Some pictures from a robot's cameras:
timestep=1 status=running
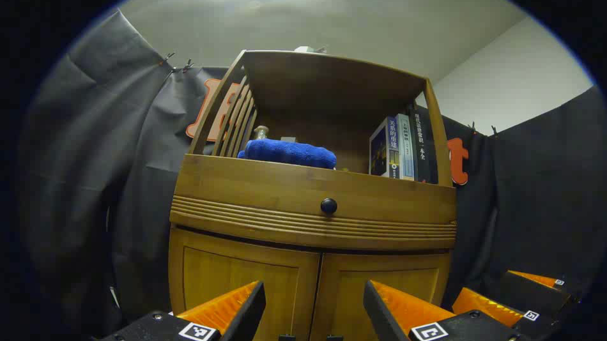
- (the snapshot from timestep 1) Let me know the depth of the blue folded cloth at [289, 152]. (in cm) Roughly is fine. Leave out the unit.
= 37
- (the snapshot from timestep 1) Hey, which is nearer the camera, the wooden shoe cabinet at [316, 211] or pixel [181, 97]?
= wooden shoe cabinet at [316, 211]
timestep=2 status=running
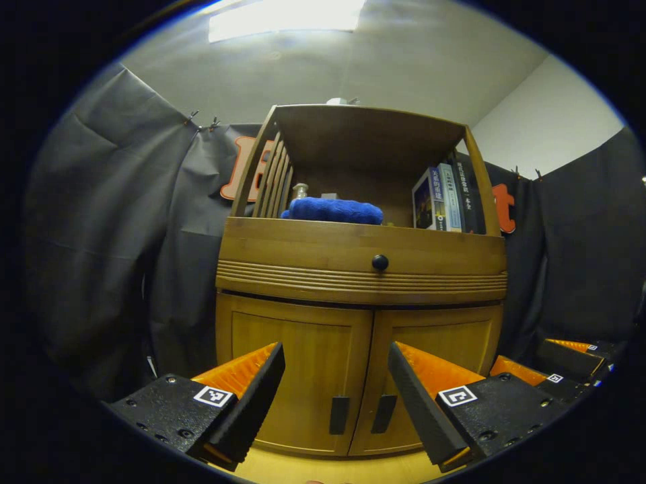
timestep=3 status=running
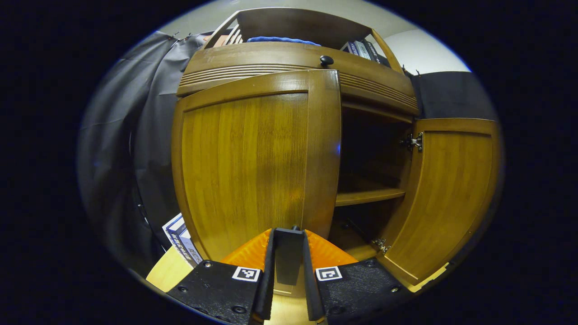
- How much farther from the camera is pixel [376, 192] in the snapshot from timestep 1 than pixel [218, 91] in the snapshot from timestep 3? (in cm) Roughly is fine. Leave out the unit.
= 15
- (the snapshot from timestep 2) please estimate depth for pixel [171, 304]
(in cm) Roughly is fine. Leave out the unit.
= 55
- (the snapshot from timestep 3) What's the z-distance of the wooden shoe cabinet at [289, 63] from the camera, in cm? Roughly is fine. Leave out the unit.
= 19
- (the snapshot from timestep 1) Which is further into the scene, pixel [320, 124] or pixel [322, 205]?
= pixel [320, 124]
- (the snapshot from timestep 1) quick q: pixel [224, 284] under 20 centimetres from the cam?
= No
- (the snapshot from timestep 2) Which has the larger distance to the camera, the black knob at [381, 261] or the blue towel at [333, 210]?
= blue towel
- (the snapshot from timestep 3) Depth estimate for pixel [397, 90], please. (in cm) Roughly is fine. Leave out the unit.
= 21
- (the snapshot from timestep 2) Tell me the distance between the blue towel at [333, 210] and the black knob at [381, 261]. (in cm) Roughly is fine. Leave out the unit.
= 14
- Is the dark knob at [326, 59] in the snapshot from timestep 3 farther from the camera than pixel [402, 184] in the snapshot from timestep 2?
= No
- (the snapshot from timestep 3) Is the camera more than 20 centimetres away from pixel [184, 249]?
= Yes
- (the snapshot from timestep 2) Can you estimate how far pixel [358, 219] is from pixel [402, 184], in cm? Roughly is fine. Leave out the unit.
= 46
